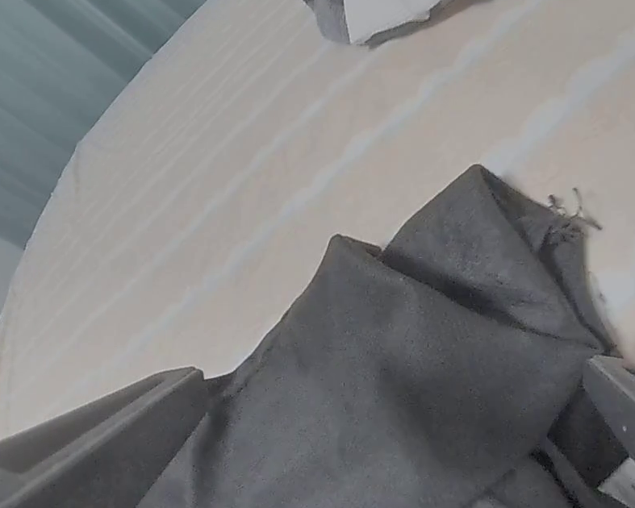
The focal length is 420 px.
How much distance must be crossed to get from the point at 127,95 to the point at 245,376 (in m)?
1.127

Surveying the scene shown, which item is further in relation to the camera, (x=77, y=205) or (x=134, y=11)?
(x=134, y=11)

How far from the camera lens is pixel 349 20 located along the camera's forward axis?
0.273 m

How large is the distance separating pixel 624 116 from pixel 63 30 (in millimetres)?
1818

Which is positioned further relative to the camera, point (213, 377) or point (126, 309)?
point (126, 309)

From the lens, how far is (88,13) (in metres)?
1.305

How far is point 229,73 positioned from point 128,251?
0.247 metres

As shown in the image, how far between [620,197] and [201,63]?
65.6 centimetres

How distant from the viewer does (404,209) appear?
19.8cm

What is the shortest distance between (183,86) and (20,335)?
54.9 centimetres

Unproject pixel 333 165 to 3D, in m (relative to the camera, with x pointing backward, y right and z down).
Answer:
(-0.254, 0.010, -0.054)

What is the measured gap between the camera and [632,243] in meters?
0.116

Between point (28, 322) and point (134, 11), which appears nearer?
point (28, 322)

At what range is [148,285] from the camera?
37.4cm

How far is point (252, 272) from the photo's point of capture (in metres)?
0.267

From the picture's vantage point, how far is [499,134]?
0.569ft

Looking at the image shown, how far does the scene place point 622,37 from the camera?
140 millimetres

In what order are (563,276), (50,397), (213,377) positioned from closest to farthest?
(563,276) → (213,377) → (50,397)

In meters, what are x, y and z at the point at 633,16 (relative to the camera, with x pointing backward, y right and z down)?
(-0.137, 0.146, -0.105)

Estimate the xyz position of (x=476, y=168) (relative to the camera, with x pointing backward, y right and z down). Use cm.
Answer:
(-16.0, 6.5, -3.4)

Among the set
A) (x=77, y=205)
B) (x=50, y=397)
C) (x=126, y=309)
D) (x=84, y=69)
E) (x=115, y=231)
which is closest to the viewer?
(x=126, y=309)

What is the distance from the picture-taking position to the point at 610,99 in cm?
13.7

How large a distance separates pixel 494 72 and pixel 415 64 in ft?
0.208
